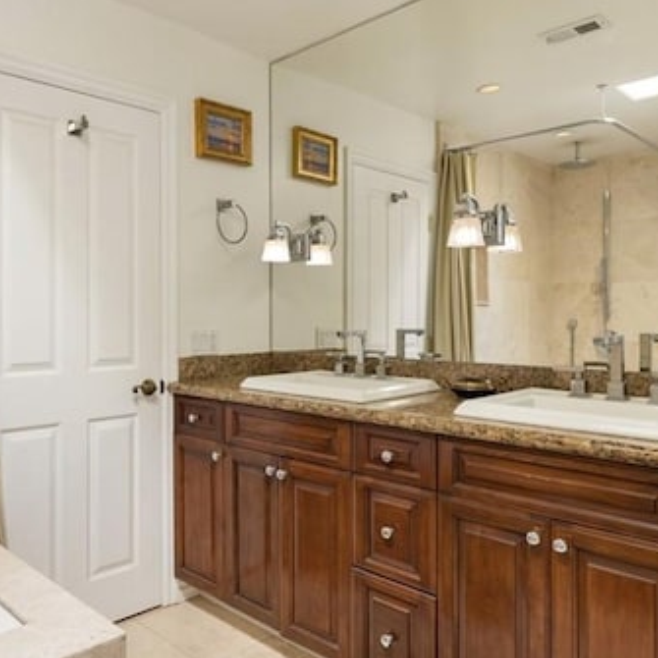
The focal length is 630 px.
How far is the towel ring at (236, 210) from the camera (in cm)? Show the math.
Endpoints: (231, 198), (231, 245)
Real size: about 21.1 cm
Size in pixels = 245 - 198 = 47 px
Depth = focal length * real size / size in pixels = 630 * 21.1 / 47 = 282.8 cm
